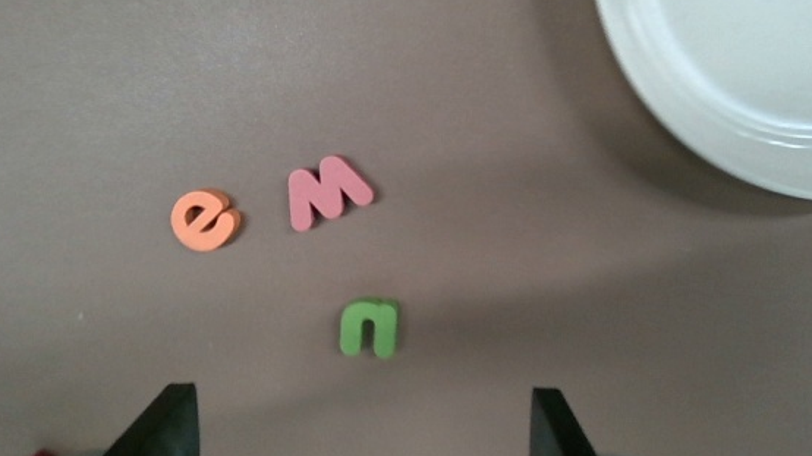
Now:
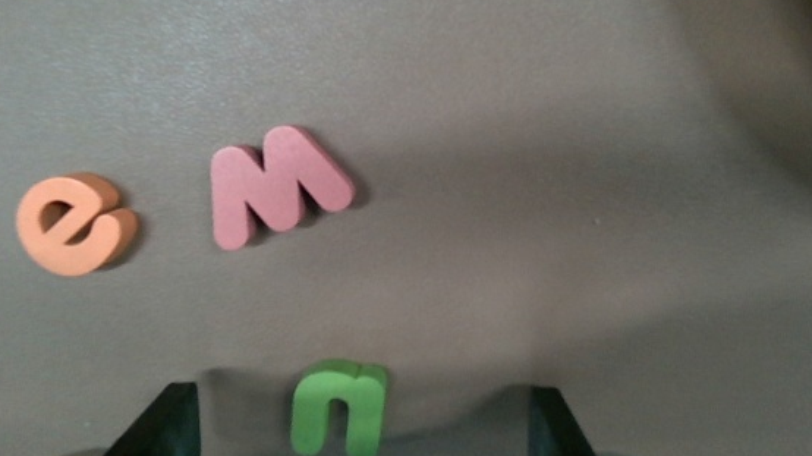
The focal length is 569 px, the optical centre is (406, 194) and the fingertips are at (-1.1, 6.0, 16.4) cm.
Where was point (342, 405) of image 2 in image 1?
[370, 323]
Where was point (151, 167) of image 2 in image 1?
[249, 182]
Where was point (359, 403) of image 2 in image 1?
[381, 322]
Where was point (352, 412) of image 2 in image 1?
[377, 327]
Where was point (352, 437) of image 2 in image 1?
[377, 342]
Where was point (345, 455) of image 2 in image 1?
[373, 356]
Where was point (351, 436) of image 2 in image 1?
[376, 342]
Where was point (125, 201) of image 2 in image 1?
[233, 204]
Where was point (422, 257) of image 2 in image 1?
[416, 231]
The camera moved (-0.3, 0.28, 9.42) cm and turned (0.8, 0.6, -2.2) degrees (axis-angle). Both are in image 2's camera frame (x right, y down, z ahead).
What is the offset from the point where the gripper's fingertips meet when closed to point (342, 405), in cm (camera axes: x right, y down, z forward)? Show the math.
Same point in image 1: (370, 323)
Lens distortion: small
Without the rotation = (370, 323) rotated by (-0.8, -0.6, 2.2) degrees = (359, 330)
Parallax in y = 330 − 405 = -75 px
Pixels from centre = 330 − 194 = 136 px
Depth = (focal length × move down − pixels from centre × move ahead) ÷ parallax = (569 × 0.28 − 136 × 9.42) ÷ (-75) = (159.32 − 1281.12) ÷ (-75) = -1121.8 ÷ (-75) = 15.0 cm
Right of the camera = (x − centre x) × depth ÷ focal length = (342 − 406) × 15.0 ÷ 569 = -1.7 cm
Down from the camera = (y − centre y) × depth ÷ focal length = (405 − 194) × 15.0 ÷ 569 = 5.6 cm
From the fingertips = (right, down, depth) − fingertips = (-1.7, 5.6, 15.0) − (-1.1, 6.0, 16.4) = (-0.6, -0.4, -1.4) cm
Between the fingers? yes
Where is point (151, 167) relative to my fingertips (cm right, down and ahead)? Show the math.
Same point in image 1: (249, 182)
Lens distortion: small
Without the rotation = (249, 182) rotated by (-0.8, -0.6, 2.2) degrees = (243, 184)
Parallax in x = 243 − 151 = 92 px
Pixels from centre = 243 − 406 = -163 px
Depth = (focal length × move right − pixels from centre × move ahead) ÷ parallax = (569 × (-0.3) − (-163) × 9.42) ÷ 92 = (-170.7 − (-1535.46)) ÷ 92 = 1364.76 ÷ 92 = 14.8 cm
Right of the camera = (x − centre x) × depth ÷ focal length = (151 − 406) × 14.8 ÷ 569 = -6.6 cm
Down from the camera = (y − centre y) × depth ÷ focal length = (167 − 194) × 14.8 ÷ 569 = -0.7 cm
From the fingertips = (right, down, depth) − fingertips = (-6.6, -0.7, 14.8) − (-1.1, 6.0, 16.4) = (-5.5, -6.7, -1.6) cm
Between the fingers? no
